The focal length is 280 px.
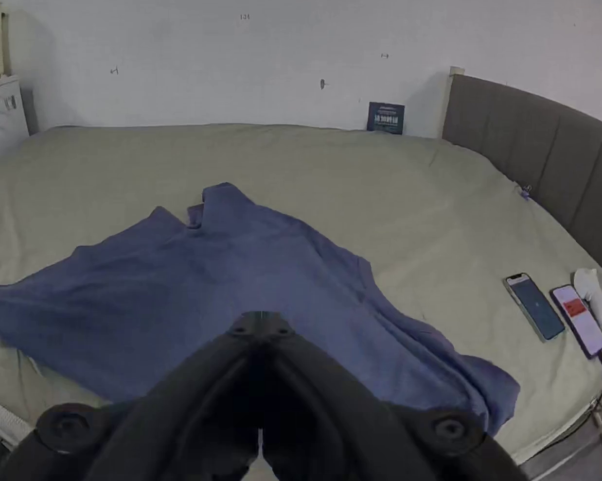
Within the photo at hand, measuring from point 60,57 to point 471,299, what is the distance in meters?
1.833

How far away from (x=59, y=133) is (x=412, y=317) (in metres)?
1.456

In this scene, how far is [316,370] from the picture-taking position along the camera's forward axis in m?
0.075

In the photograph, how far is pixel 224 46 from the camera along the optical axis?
0.917 meters

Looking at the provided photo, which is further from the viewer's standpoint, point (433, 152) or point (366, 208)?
point (433, 152)

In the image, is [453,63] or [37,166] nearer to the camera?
[37,166]

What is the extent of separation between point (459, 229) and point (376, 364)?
1.181ft

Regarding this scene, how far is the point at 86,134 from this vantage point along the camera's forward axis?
33.89 inches

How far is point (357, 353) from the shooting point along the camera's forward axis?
0.309 m

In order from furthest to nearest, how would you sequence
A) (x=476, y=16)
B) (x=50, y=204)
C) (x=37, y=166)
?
(x=476, y=16) > (x=37, y=166) > (x=50, y=204)

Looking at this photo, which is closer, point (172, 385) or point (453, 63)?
point (172, 385)

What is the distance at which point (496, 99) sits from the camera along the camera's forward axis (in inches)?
28.56

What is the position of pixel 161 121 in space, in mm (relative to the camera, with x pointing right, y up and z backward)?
(-647, 543, -1091)

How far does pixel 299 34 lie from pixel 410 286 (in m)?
1.048

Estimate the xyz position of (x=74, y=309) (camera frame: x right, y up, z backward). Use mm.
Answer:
(-287, -105, -274)

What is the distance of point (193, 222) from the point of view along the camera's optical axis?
1.528 ft

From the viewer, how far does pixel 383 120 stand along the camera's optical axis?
3.805 ft

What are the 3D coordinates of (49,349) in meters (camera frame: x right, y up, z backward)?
(-0.277, -0.142, -0.214)

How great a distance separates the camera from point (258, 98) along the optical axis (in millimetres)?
1069

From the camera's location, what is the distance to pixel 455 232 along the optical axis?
1.667ft

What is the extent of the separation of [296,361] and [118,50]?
4.714 feet

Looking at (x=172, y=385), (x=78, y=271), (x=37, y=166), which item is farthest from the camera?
(x=37, y=166)

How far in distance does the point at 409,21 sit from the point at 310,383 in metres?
1.346
